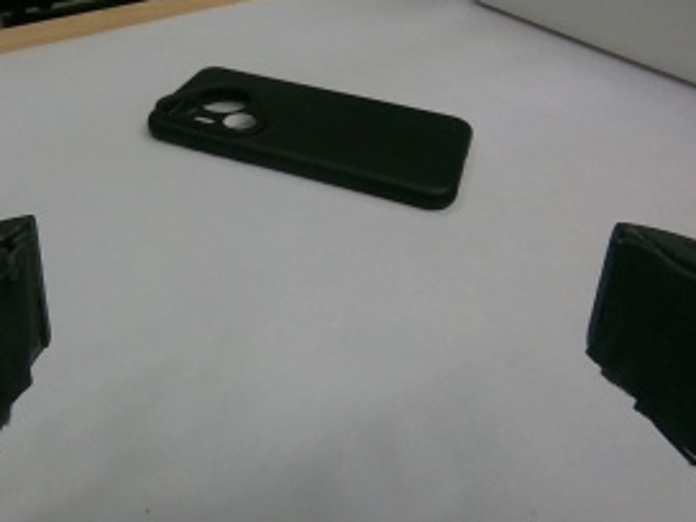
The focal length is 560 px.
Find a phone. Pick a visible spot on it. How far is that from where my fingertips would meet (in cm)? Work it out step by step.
Where the fingertips would meet: pixel (313, 257), depth: about 11.4 cm
Phone: pixel (379, 149), depth: about 27.8 cm
Forward = object depth - fingertip depth = 27.8 - 11.4 = 16.4 cm
Right of the fingertips: about 4.7 cm
Down from the fingertips: about -4.3 cm
Total distance = sqrt(forward^2 + right^2 + down^2) = sqrt(16.4^2 + 4.7^2 + (-4.3)^2) = 17.6 cm
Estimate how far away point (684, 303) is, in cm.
7.2
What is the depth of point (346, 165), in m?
0.27
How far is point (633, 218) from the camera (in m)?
0.26
